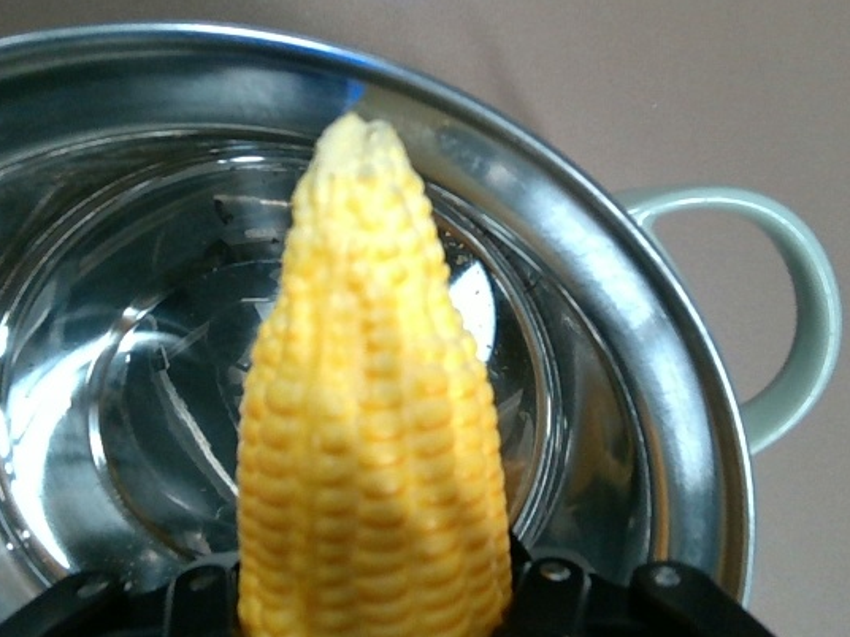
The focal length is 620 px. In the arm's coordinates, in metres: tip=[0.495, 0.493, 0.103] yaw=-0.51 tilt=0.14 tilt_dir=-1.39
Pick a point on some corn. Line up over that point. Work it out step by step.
Corn: pixel (373, 522)
Going straight down, the gripper lands at: (389, 377)
Error right in the picture ≈ -0.005 m
Error up in the picture ≈ 0.041 m, ignoring height (the point only appears below the landing spot because of the viewpoint)
Picture right, in the arm's axes = (cos(yaw), sin(yaw)) = (cos(-0.51), sin(-0.51)) = (0.873, -0.488)
Picture up, in the arm's axes = (-sin(yaw), cos(yaw)) = (0.488, 0.873)
Move = error right * picture right + error up * picture up = -0.005 * (0.873, -0.488) + 0.041 * (0.488, 0.873) = (0.016, 0.038) m
New position = tip + move = (0.495, 0.493) + (0.016, 0.038) = (0.511, 0.531) m
Length of the move = sqrt(0.016^2 + 0.038^2) = 0.041 m
Already lined up (within 0.02 m)? 0.041 >= 0.02, so no
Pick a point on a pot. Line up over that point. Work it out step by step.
Pot: pixel (114, 168)
Going straight down, the gripper lands at: (389, 377)
Error right in the picture ≈ -0.068 m
Error up in the picture ≈ 0.090 m
Picture right, in the arm's axes = (cos(yaw), sin(yaw)) = (cos(-0.51), sin(-0.51)) = (0.873, -0.488)
Picture up, in the arm's axes = (-sin(yaw), cos(yaw)) = (0.488, 0.873)
Move = error right * picture right + error up * picture up = -0.068 * (0.873, -0.488) + 0.090 * (0.488, 0.873) = (-0.015, 0.112) m
New position = tip + move = (0.495, 0.493) + (-0.015, 0.112) = (0.480, 0.605) m
Length of the move = sqrt((-0.015)^2 + 0.112^2) = 0.113 m
Already lined up (within 0.02 m)? 0.113 >= 0.02, so no
